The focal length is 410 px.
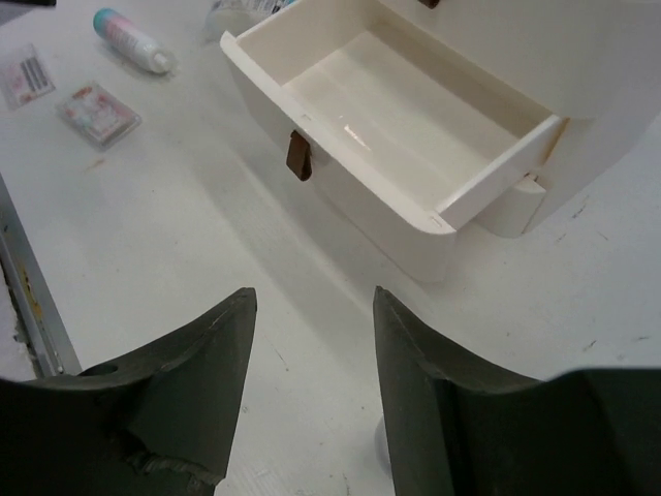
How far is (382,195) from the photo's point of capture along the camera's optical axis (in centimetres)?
25.3

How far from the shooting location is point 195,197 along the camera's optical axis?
1.491 ft

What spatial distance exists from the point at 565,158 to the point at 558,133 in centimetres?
2.4

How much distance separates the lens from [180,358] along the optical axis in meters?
0.083

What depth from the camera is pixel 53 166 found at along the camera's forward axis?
501 mm

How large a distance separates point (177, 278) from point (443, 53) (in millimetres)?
336

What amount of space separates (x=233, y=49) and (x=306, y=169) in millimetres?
125

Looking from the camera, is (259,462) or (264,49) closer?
(259,462)

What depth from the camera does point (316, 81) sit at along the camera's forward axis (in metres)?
0.397

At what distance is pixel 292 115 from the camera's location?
29.5cm

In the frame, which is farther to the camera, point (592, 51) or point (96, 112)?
point (96, 112)

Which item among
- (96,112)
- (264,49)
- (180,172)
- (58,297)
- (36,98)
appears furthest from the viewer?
(36,98)

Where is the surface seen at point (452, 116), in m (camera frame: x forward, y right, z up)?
(0.350, 0.106, 0.120)

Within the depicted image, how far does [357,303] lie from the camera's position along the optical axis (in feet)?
1.235

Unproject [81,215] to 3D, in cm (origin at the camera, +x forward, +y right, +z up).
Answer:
(46.1, -28.7, 4.4)

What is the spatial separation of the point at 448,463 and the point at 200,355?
0.177ft

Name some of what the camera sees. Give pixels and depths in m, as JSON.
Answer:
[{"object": "pink-blue tube", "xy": [132, 42], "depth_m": 0.537}]

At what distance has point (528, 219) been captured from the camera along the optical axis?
0.360m
